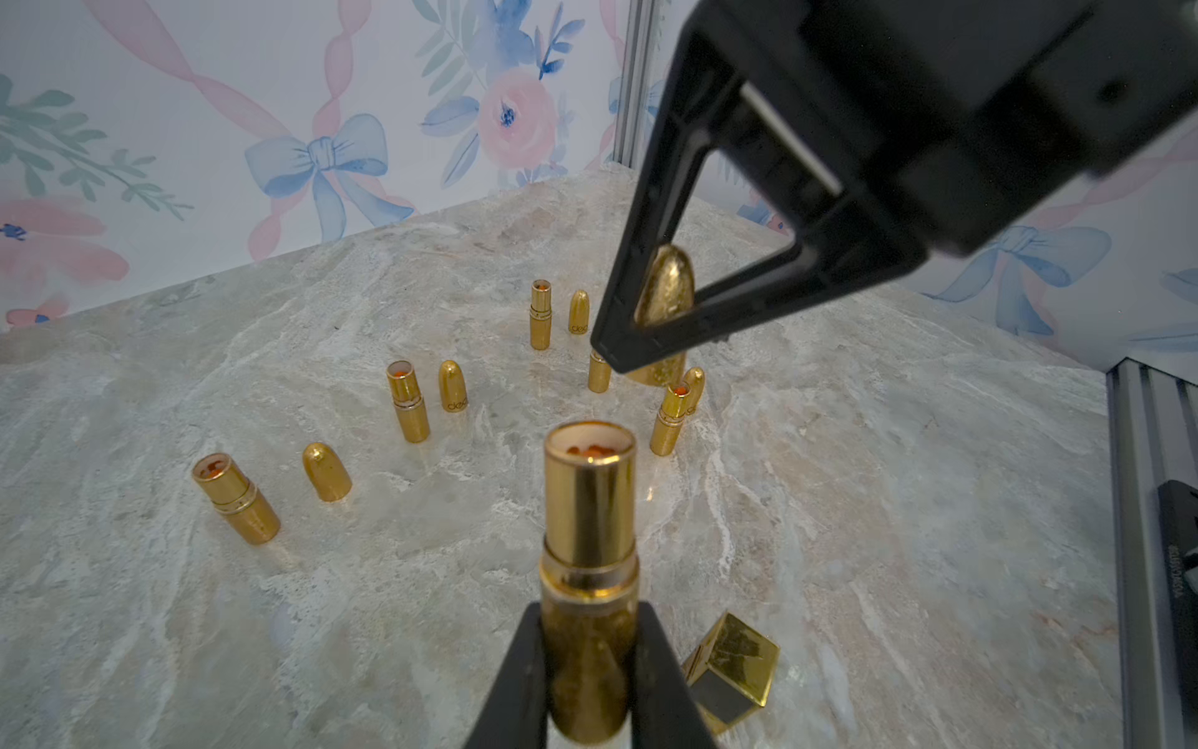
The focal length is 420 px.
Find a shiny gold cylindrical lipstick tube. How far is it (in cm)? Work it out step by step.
Location: (588, 557)
Opposite edges: (541, 582), (638, 582)
Span in pixels = 638 - 541 = 97 px
Real span ~ 1.8 cm
Depth = focal length * real span / span in pixels = 420 * 1.8 / 97 = 7.8 cm
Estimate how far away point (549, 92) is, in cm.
61.7
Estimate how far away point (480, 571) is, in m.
0.246
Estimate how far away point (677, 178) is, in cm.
9.9
